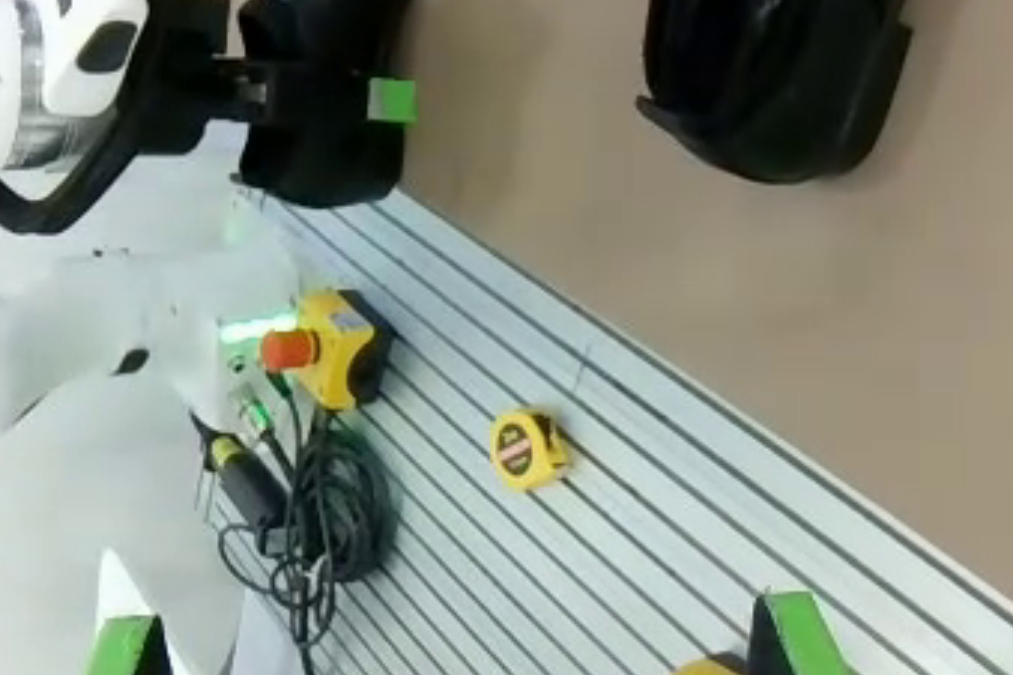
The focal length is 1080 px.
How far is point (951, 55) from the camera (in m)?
0.38
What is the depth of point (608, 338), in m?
0.74
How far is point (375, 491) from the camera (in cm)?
97.0
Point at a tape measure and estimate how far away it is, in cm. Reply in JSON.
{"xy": [524, 443], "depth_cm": 78.4}
